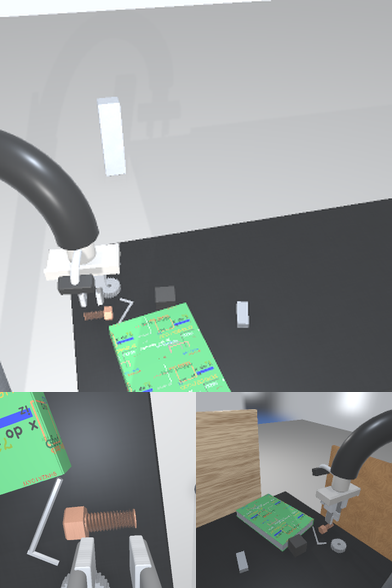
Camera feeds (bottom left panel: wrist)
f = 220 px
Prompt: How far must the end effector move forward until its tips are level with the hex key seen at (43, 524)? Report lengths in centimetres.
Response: 4.3 centimetres

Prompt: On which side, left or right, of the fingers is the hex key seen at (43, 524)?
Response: left

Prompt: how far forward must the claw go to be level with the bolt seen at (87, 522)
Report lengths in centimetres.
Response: 2.9 centimetres

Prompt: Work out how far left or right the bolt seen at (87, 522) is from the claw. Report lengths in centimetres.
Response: left by 1.9 centimetres

